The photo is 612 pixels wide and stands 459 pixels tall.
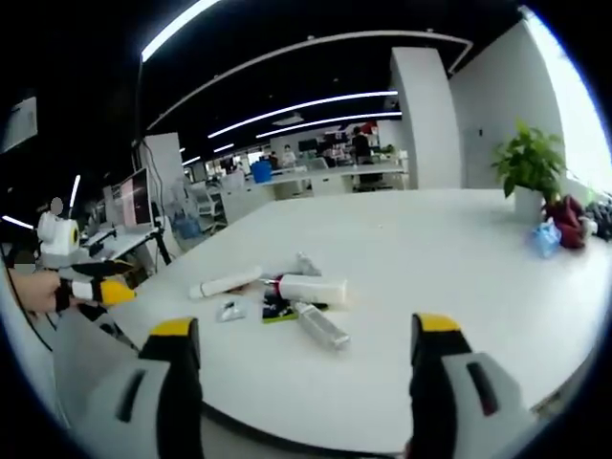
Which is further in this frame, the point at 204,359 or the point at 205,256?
the point at 205,256

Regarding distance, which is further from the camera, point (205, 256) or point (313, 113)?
point (313, 113)

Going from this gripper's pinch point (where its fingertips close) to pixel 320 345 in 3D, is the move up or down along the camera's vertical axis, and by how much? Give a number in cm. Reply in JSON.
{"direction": "down", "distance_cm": 11.2}

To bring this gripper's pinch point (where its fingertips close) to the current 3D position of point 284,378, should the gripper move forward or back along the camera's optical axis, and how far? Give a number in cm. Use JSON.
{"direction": "forward", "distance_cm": 7.6}

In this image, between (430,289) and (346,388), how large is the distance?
0.768 ft

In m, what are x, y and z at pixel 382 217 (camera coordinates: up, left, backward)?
(0.040, -0.286, -0.698)

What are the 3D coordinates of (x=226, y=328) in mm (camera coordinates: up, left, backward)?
(-177, 138, -304)

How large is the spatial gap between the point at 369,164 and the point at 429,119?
1451mm

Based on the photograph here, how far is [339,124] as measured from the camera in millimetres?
5316

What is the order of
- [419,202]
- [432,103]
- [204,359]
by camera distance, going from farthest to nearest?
[432,103] → [419,202] → [204,359]

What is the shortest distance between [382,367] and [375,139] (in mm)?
6057

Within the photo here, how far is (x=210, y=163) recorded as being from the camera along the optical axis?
512.6 centimetres

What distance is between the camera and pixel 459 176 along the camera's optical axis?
81.40 inches

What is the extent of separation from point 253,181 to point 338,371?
10.969 ft

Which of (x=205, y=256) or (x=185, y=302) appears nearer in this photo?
(x=185, y=302)

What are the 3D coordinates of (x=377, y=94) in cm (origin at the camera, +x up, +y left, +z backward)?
(314.4, -171.2, -369.2)

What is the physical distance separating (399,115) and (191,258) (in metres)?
6.211

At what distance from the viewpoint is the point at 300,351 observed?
0.246 metres

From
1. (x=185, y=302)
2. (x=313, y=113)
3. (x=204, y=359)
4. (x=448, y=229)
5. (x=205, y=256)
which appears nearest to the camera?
(x=204, y=359)

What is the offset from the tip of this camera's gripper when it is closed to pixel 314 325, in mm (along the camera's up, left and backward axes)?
(-82, -3, -132)

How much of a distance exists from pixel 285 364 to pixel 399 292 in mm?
230

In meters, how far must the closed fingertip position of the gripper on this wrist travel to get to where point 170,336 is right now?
0.095

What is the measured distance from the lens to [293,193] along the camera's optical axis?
3880mm

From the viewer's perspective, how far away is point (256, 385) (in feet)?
0.635

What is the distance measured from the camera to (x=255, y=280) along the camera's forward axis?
0.445 m

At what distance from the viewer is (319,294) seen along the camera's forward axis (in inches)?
12.80

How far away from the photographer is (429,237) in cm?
48.0
